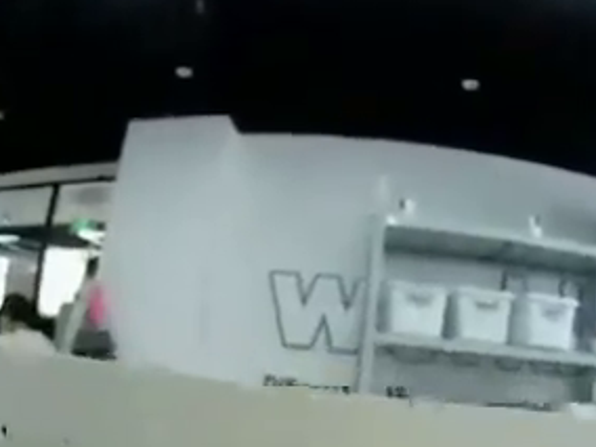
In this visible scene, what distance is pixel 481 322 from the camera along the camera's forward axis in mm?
1925

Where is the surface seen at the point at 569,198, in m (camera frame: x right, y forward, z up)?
(1.864, 2.687, 0.282)

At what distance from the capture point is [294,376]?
252.4cm

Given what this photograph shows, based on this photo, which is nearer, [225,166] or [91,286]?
[91,286]

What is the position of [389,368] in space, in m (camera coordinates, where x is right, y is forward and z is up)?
(0.529, 2.403, -0.811)

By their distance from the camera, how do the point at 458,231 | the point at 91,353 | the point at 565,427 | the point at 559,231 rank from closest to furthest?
1. the point at 565,427
2. the point at 458,231
3. the point at 91,353
4. the point at 559,231

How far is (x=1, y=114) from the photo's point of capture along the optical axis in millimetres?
2846

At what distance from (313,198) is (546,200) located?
5.180 feet

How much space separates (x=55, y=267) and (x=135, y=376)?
3.816m

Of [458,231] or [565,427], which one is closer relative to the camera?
[565,427]

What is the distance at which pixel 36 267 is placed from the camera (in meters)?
3.427

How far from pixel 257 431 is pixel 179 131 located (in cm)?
297.4

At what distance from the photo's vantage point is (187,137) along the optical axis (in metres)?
2.903

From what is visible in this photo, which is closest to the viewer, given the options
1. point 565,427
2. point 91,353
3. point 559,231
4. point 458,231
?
point 565,427

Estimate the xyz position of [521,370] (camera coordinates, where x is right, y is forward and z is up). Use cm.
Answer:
(136.5, 233.8, -81.4)

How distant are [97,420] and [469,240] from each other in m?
2.215

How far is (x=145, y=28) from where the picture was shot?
88.71 inches

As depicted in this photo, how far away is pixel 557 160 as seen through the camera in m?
2.841

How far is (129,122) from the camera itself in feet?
9.853

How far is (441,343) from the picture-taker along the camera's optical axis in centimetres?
191.9

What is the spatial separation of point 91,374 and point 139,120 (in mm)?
3122

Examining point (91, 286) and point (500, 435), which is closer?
point (500, 435)

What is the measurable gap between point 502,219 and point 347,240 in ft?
3.387
